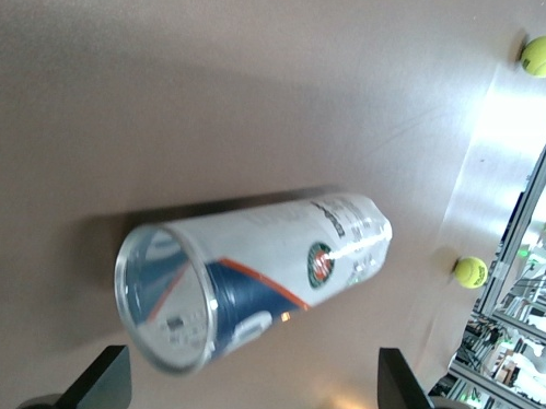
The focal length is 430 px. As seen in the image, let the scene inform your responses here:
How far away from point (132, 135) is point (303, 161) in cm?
15.7

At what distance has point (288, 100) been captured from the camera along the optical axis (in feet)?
0.98

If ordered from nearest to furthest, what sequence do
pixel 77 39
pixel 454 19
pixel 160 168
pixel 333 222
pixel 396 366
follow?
1. pixel 396 366
2. pixel 77 39
3. pixel 160 168
4. pixel 333 222
5. pixel 454 19

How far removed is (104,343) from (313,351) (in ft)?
0.98

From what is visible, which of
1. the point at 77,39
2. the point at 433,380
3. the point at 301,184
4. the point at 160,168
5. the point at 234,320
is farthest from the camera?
the point at 433,380

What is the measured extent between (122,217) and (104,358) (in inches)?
3.87

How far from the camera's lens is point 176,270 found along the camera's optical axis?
212 mm

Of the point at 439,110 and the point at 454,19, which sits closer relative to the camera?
the point at 454,19

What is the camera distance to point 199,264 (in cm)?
19.9

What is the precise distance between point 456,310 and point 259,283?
1.15 metres

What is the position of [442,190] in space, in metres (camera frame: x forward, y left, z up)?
(0.666, -0.269, 0.022)

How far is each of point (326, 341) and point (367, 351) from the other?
7.02 inches

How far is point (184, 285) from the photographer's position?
20.9 cm

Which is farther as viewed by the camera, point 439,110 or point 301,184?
point 439,110

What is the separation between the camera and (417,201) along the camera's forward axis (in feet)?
1.93

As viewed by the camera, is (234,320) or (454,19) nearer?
(234,320)

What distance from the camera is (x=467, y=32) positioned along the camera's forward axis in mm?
516

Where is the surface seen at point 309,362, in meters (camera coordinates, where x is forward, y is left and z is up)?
(0.491, -0.042, -0.185)

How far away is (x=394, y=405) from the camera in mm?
125

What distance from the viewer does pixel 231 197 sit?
287 mm

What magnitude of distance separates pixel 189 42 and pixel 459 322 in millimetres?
1361

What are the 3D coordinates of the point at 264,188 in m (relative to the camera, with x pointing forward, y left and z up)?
(0.312, 0.006, 0.011)

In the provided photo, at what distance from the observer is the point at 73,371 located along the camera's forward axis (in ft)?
0.77
